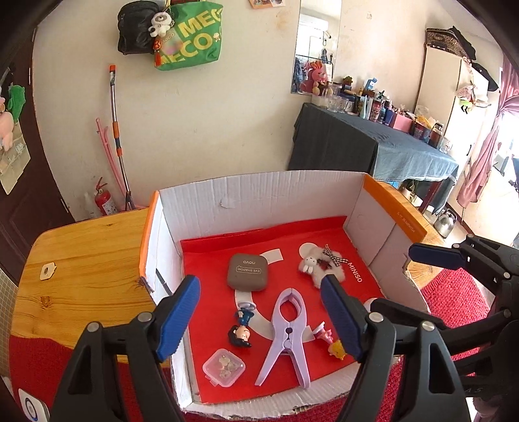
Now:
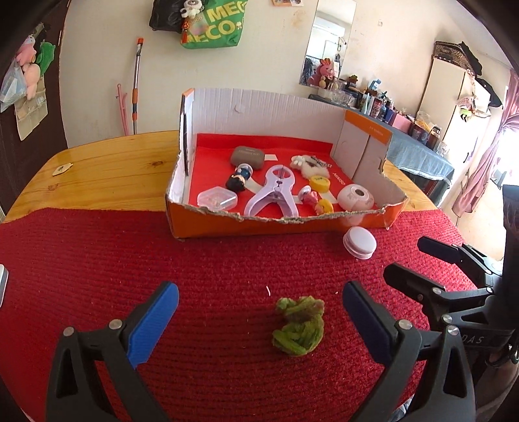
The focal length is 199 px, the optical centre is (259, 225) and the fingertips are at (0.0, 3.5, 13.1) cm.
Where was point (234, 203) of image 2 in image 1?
[242, 370]
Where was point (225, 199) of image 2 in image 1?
[232, 363]
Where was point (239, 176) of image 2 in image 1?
[242, 331]
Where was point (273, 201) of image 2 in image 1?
[284, 354]
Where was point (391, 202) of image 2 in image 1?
[413, 306]
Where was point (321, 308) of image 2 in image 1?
out of view
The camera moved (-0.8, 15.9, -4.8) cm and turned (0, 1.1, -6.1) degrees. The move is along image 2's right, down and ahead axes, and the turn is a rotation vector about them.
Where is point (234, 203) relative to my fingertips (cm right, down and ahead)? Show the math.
In image 1: (242, 370)
Lens distortion: too large to triangulate
Depth by eye ≈ 20.0 cm
Right of the camera = (x - centre x) · depth / focal length = (234 - 259) · 20.0 / 199 = -2.5 cm
Down from the camera = (y - centre y) · depth / focal length = (203 - 225) · 20.0 / 199 = -2.2 cm
From the fingertips = (right, down, depth) - fingertips = (-2.5, -2.2, 20.0) - (0.0, 3.5, 13.1) = (-2.5, -5.7, 6.9) cm
Would closing now pinch that exact spot? no
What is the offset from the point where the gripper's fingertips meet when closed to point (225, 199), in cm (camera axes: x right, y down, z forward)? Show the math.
In image 1: (232, 363)
Lens distortion: too large to triangulate
Depth by eye ≈ 19.7 cm
Right of the camera = (x - centre x) · depth / focal length = (225 - 259) · 19.7 / 199 = -3.4 cm
Down from the camera = (y - centre y) · depth / focal length = (199 - 225) · 19.7 / 199 = -2.6 cm
From the fingertips = (right, down, depth) - fingertips = (-3.4, -2.6, 19.7) - (0.0, 3.5, 13.1) = (-3.4, -6.1, 6.6) cm
Would closing now pinch that exact spot? no
